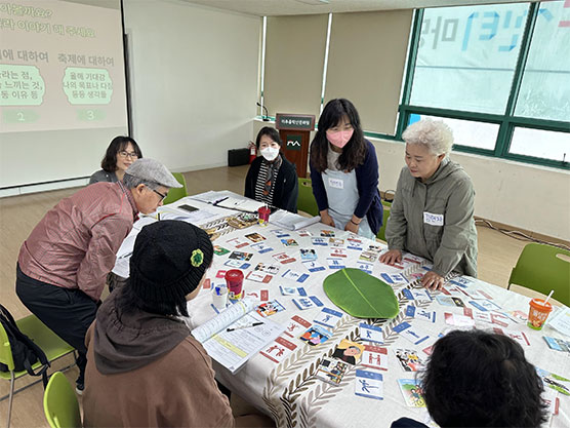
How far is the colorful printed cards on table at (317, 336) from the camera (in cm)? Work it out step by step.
Endpoints: (323, 327), (307, 343)
Real size ≈ 9.2 cm
Size in the image = sqrt((323 - 307)^2 + (343 - 327)^2) = 23 px
Focal length ≈ 360 px
Depth = focal length * real size / size in the image = 360 * 9.2 / 23 = 144.0 cm
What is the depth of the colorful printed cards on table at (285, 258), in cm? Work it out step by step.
Endpoints: (272, 256), (296, 260)
Real size ≈ 14.0 cm
Size in the image = sqrt((296 - 272)^2 + (260 - 256)^2) = 24 px
Depth = focal length * real size / size in the image = 360 * 14.0 / 24 = 210.0 cm
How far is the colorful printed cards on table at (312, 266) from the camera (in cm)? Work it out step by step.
Endpoints: (302, 263), (325, 270)
Real size ≈ 13.7 cm
Size in the image = sqrt((325 - 302)^2 + (270 - 263)^2) = 24 px
Depth = focal length * real size / size in the image = 360 * 13.7 / 24 = 205.5 cm
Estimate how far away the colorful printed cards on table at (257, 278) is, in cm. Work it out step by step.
Endpoints: (248, 274), (271, 280)
Real size ≈ 12.5 cm
Size in the image = sqrt((271 - 248)^2 + (280 - 274)^2) = 24 px
Depth = focal length * real size / size in the image = 360 * 12.5 / 24 = 187.5 cm
